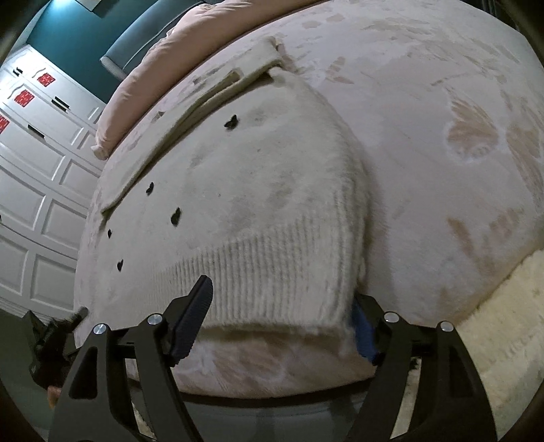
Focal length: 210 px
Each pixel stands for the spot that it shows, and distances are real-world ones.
Straight-line distance, the point at <376, 97> to the point at <401, 197>? A rough figure will do.
Measured point to point, the point at <376, 97> and the point at <401, 197> are 11 centimetres apart.
The point at <136, 313> — depth? A rough figure will do.
The distance from the camera to the point at <136, 313> is 20 centimetres.
For this image, determine the depth of the point at <94, 233>. A rough figure will do.
The camera depth at the point at <94, 233> is 42 centimetres.
If I'm looking through this camera, how far away is the point at <418, 74>? A rough figure will do.
The point at <418, 74> sits 13 centimetres from the camera.
Depth difference? the point at <202, 122> vs. the point at <376, 97>. A rough figure will do.
Depth-wise, the point at <202, 122> exceeds the point at <376, 97> by 12 centimetres.
Check whether the distance from the camera to the point at <298, 43> is below 60 centimetres. Answer yes or no.
Yes
Distance of the point at <298, 43> relative to the point at <94, 233>? A rough figure will do.
Taking depth into account, the point at <94, 233> and the point at <298, 43> are 66 centimetres apart.
